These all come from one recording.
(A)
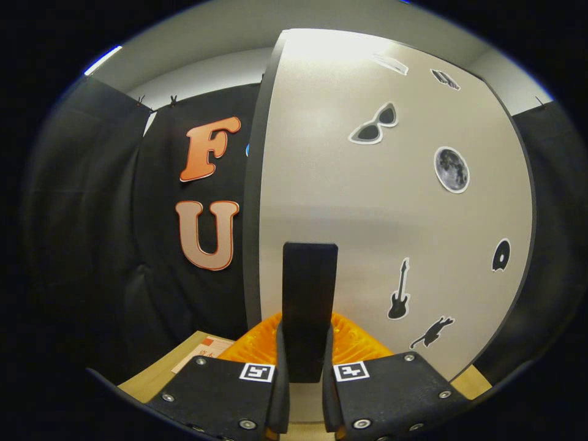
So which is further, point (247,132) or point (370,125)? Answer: point (247,132)
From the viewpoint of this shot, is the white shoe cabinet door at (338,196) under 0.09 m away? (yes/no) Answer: no
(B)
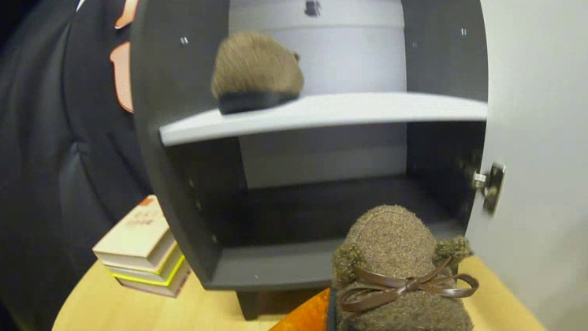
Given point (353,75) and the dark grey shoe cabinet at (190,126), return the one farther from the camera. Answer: point (353,75)
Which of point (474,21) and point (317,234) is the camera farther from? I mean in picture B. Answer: point (317,234)
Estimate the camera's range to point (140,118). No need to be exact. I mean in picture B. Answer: ~0.19 m
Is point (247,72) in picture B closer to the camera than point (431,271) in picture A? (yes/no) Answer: no
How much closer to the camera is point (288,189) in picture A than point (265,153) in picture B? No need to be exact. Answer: 0.36 m
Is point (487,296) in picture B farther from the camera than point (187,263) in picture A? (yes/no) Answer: no
